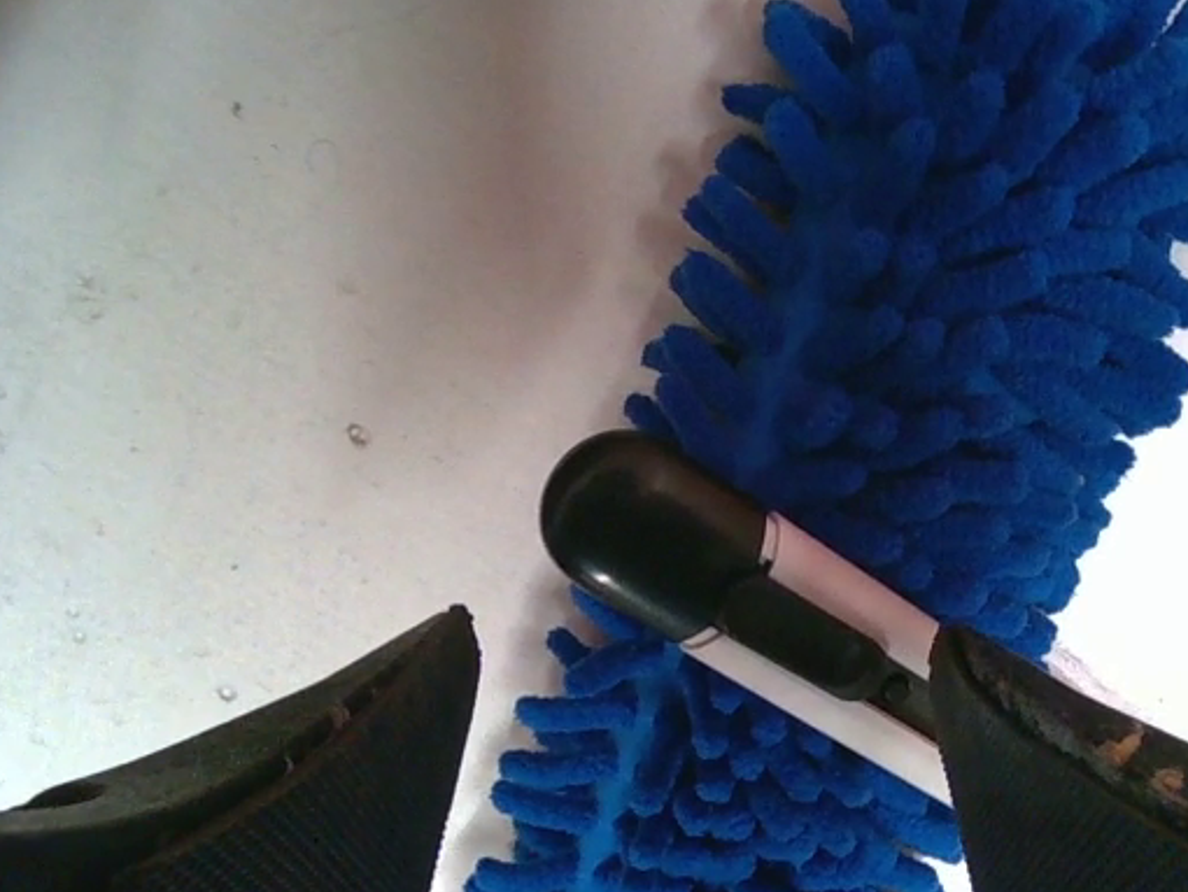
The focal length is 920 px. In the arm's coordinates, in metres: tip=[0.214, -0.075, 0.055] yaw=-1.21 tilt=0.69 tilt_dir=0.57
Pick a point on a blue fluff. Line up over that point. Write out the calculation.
Blue fluff: pixel (935, 299)
Going straight down, the gripper lands at: (704, 637)
Offset right in the image ≈ 0.035 m
Offset up in the image ≈ 0.054 m
Image right, in the arm's axes = (cos(yaw), sin(yaw)) = (cos(-1.21), sin(-1.21)) = (0.353, -0.936)
Image up, in the arm's axes = (-sin(yaw), cos(yaw)) = (0.936, 0.353)
Move = offset right · image right + offset up · image up = 0.035 · (0.353, -0.936) + 0.054 · (0.936, 0.353) = (0.063, -0.014) m
New position = tip + move = (0.214, -0.075) + (0.063, -0.014) = (0.277, -0.089) m
Distance to move = √(0.063² + (-0.014)²) = 0.065 m
Already lined up (within 0.02 m)? 0.065 ≥ 0.02, so no
